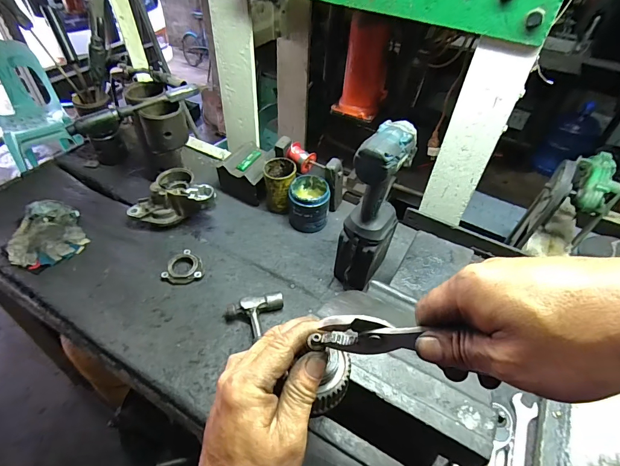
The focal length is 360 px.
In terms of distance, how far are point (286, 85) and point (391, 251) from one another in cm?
80.1

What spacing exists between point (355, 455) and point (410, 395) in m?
0.072

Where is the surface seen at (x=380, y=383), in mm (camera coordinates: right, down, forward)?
(65, 139, 332)

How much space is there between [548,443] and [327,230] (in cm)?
54.3

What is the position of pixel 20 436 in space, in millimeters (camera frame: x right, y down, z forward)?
(-1059, 744, 1310)

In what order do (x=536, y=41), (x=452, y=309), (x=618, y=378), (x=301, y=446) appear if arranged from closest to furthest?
(x=618, y=378) < (x=452, y=309) < (x=301, y=446) < (x=536, y=41)

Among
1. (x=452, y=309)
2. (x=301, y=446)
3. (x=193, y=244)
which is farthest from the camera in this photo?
(x=193, y=244)

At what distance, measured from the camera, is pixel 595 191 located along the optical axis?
77.9cm

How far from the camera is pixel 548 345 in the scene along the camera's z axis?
0.546ft

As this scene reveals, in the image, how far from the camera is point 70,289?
71.5 cm

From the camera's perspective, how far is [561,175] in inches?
31.41

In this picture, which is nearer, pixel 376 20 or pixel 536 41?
pixel 536 41

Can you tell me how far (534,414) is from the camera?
574 millimetres

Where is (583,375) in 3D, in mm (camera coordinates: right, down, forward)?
(123, 64, 161)

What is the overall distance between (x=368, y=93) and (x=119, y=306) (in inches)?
31.19

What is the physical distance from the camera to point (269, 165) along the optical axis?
0.843 metres

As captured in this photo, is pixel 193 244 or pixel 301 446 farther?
pixel 193 244

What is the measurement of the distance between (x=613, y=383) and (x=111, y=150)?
41.34 inches

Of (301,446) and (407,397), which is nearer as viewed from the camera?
(301,446)

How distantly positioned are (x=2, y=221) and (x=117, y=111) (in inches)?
16.80

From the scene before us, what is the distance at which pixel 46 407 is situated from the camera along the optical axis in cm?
132.2

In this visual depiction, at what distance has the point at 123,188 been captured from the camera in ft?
3.099

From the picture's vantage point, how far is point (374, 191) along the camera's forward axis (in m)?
0.579
